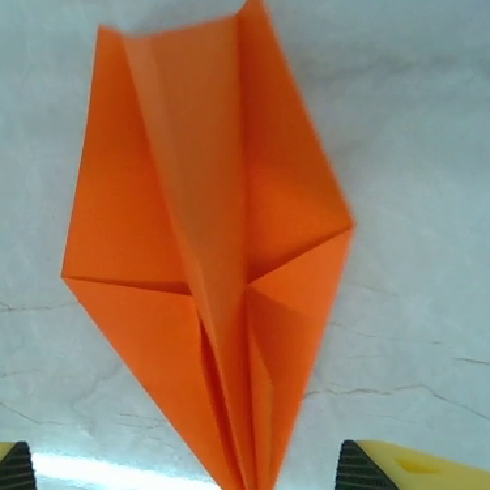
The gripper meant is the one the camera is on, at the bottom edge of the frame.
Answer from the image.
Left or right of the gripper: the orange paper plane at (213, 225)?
The answer is right.
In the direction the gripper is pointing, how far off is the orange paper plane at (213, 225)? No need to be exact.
Something like 10 cm.
